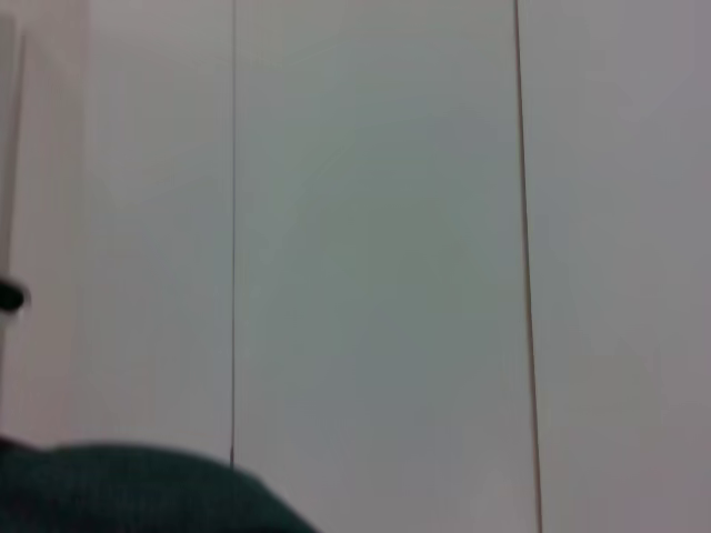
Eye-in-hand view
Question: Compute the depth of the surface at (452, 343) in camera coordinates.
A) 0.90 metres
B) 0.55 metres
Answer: B) 0.55 metres

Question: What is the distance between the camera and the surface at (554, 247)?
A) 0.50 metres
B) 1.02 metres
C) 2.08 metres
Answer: A) 0.50 metres

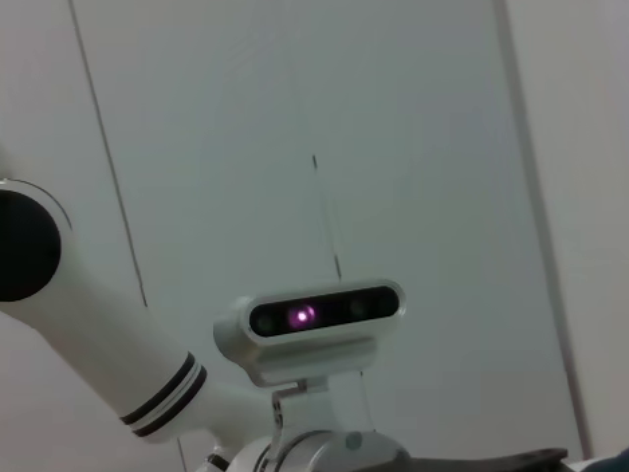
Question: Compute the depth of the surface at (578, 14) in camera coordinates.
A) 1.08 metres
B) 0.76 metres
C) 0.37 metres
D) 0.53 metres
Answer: A) 1.08 metres

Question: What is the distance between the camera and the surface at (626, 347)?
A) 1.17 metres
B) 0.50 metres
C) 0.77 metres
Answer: A) 1.17 metres

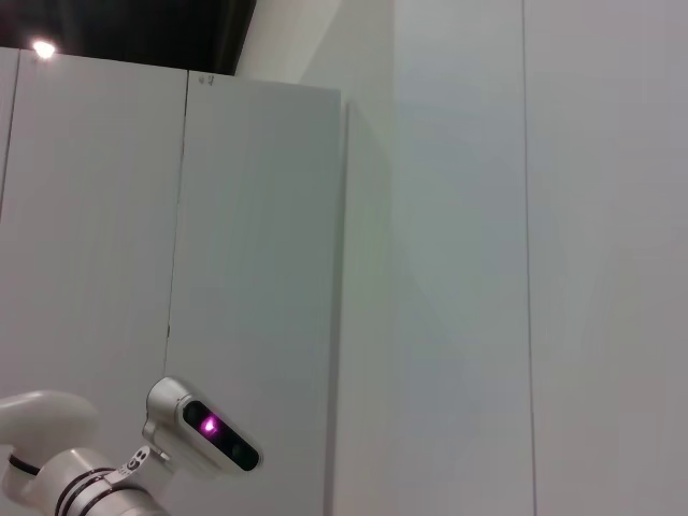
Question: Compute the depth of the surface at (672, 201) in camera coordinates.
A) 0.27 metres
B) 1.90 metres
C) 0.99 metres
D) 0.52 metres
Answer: D) 0.52 metres

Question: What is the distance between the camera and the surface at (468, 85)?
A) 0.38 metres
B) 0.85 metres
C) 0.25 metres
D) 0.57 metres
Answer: B) 0.85 metres

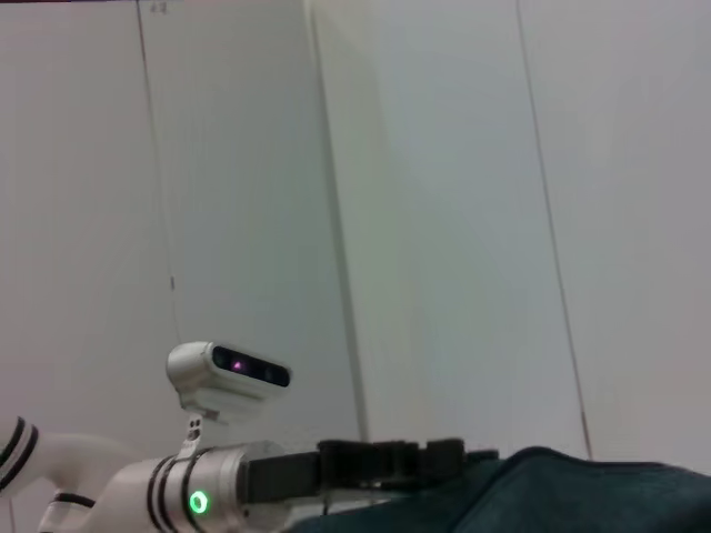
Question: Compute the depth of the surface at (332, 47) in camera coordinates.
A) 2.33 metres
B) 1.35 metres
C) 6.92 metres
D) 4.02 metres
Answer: B) 1.35 metres

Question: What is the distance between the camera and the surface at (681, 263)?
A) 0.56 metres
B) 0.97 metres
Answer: A) 0.56 metres

